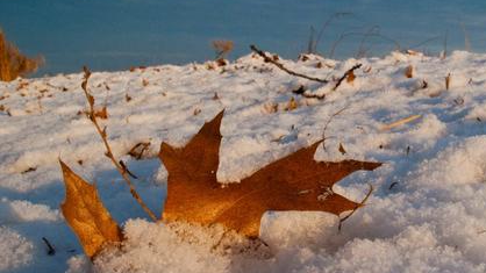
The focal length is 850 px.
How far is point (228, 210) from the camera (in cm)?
41.4
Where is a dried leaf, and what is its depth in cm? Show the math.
Location: (252, 191)
Edges: (169, 184), (376, 167)
Size in the image = sqrt((376 - 169)**2 + (184 - 167)**2) = 208 px
Actual size ~ 10.0 cm
Distance from the camera = focal length * actual size / size in the image = 850 * 10.0 / 208 = 40.9 cm
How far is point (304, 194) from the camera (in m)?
0.41
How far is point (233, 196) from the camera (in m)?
0.41
